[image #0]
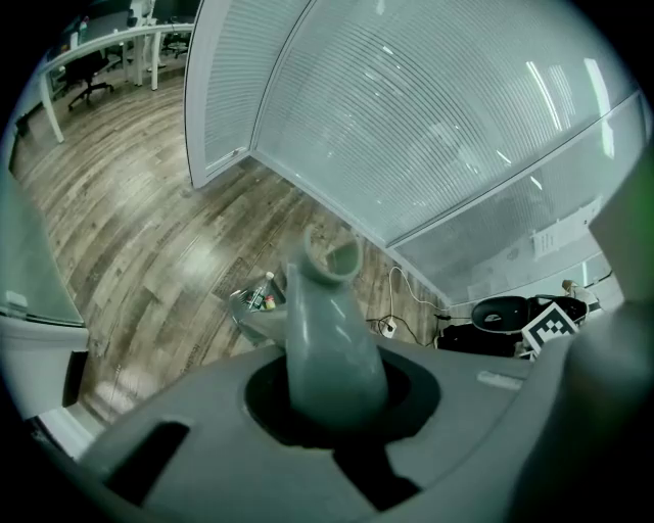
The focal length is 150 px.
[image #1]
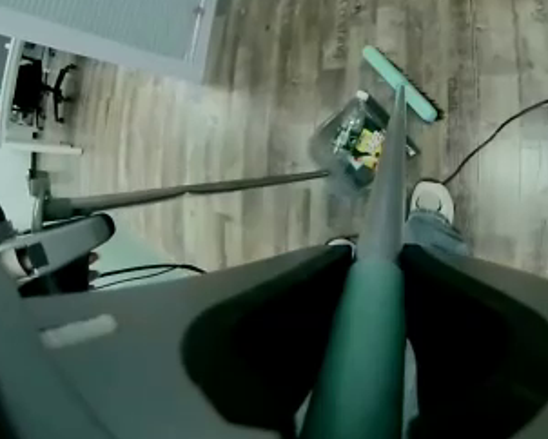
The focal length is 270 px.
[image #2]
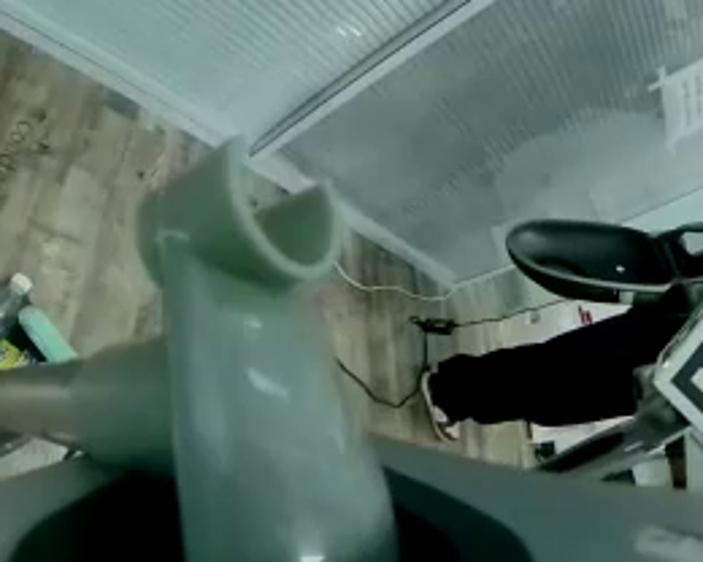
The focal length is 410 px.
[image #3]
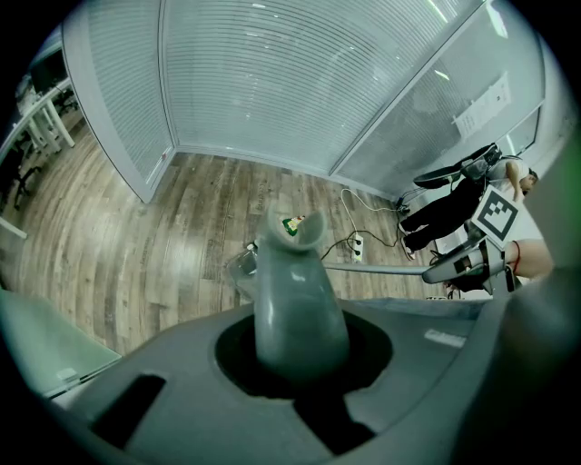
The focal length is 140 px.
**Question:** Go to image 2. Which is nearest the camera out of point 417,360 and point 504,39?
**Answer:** Point 504,39

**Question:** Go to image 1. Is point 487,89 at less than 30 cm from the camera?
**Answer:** No

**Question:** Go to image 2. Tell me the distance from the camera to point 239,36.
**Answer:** 77.8 cm

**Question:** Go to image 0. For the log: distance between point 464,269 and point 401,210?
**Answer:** 86.7 cm

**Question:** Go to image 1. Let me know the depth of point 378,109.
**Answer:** 66.9 cm

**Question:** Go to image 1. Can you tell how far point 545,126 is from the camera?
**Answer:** 40.2 cm

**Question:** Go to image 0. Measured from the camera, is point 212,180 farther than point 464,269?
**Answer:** No

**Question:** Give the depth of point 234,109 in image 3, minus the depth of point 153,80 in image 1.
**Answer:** -86.6 cm

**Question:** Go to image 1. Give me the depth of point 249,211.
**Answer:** 107.0 cm

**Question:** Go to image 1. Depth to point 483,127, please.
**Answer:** 50.3 cm

